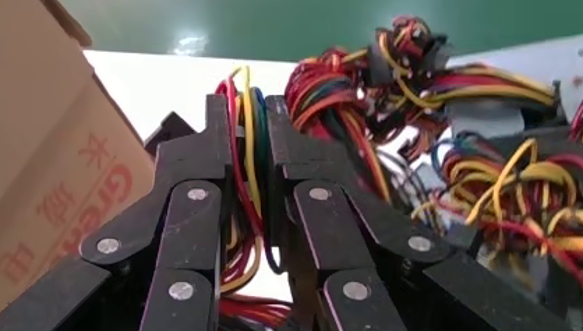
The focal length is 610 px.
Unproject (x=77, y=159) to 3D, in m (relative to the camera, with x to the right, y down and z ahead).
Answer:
(-0.171, -0.004, 0.469)

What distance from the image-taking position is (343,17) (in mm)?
1748

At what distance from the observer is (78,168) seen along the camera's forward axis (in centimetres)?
47.3

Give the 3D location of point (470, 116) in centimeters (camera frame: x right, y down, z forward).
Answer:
(8.9, -2.6, 32.3)

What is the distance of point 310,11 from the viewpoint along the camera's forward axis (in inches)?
70.78

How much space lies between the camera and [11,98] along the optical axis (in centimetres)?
39.5

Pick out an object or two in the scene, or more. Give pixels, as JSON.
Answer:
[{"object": "wires", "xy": [239, 250]}]

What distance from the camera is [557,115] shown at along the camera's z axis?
32.0 cm

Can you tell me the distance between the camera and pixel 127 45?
1967mm

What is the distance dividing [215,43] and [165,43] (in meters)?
0.190

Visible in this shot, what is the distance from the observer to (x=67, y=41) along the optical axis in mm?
430

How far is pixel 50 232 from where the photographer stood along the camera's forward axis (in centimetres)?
45.8
